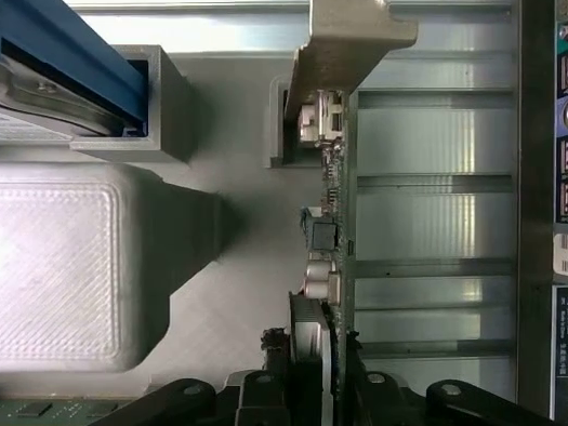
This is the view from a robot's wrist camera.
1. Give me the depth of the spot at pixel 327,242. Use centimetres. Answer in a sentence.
The distance between the lens and the spot at pixel 327,242 is 13.2 cm.
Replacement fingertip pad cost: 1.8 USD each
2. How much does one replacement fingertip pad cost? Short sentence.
One replacement fingertip pad costs 1.8 USD.
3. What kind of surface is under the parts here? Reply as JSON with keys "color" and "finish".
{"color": "grey", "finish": "smooth"}
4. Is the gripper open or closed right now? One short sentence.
It's closed on the part it's holding.
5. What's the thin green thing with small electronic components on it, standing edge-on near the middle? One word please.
PCB
